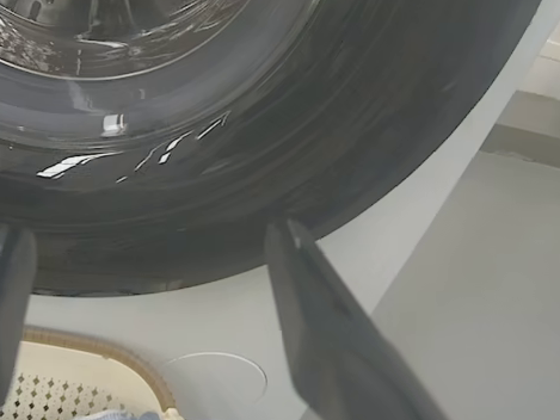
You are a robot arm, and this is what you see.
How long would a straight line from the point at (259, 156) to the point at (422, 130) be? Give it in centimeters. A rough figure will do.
That's roughly 9 centimeters.
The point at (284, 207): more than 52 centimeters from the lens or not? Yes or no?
No
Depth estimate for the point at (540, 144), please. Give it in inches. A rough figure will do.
Estimated at 53 inches.
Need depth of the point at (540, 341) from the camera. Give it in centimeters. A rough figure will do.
88 centimeters, roughly.
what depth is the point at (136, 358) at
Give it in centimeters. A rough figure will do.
About 46 centimeters from the camera.
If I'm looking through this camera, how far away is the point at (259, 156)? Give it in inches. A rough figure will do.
It's about 14 inches away.
